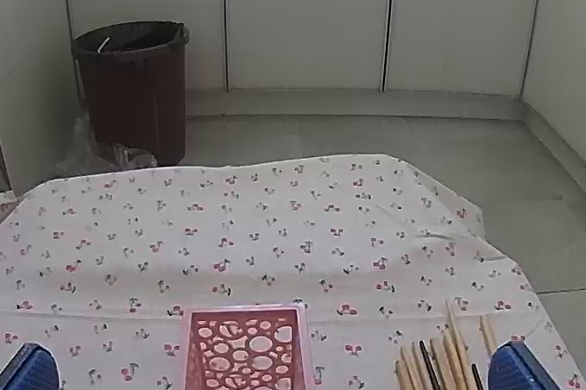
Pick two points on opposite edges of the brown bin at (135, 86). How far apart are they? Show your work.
Actual size ≈ 22.2 cm
Opposite edges: (83, 92), (185, 92)
Size in pixels = 185 - 83 = 102 px
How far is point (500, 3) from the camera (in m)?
1.222
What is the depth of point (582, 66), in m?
1.043
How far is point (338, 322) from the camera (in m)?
0.458
